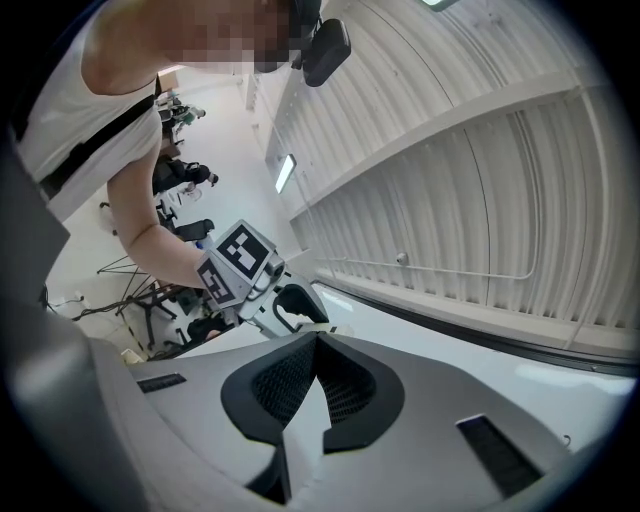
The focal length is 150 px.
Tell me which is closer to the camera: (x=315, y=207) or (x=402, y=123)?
(x=402, y=123)

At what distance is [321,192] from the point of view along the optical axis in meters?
2.121

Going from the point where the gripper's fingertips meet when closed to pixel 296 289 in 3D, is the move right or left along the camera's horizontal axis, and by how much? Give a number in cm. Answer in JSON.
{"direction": "left", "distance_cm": 3.0}

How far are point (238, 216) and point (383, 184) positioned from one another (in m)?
3.130

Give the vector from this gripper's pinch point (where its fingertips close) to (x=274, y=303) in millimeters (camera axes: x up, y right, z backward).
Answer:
(-16, -54, -90)

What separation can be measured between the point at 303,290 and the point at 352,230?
209.3cm

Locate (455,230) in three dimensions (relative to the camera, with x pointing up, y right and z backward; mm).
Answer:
(189, 1128, -996)

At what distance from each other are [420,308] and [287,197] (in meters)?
3.505

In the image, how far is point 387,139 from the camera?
3.780ft

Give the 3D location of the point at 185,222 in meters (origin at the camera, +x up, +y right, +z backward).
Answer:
(0.672, -2.911, -2.638)

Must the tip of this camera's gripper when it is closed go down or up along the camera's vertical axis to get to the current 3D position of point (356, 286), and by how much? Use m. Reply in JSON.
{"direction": "down", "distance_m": 0.492}

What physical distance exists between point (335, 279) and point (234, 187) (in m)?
3.150

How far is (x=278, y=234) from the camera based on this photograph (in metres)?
3.708

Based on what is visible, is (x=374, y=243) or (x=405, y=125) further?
(x=374, y=243)

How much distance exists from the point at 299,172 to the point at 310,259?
2076 millimetres

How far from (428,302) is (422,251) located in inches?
21.94

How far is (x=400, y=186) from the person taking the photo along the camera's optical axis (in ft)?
4.203

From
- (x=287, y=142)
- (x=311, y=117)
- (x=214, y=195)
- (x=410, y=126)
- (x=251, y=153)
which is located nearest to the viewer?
(x=410, y=126)

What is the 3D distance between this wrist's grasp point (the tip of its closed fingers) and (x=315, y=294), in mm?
148

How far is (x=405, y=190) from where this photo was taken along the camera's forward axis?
4.129 feet

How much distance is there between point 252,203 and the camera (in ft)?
11.151

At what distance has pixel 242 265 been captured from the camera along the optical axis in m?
0.157

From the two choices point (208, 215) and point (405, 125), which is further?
point (208, 215)

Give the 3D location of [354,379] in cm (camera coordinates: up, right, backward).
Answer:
(-7.2, 2.0, -7.0)

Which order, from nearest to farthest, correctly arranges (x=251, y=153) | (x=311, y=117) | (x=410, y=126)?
(x=410, y=126) → (x=311, y=117) → (x=251, y=153)

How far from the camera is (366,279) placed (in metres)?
2.377

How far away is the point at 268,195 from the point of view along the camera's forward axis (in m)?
3.595
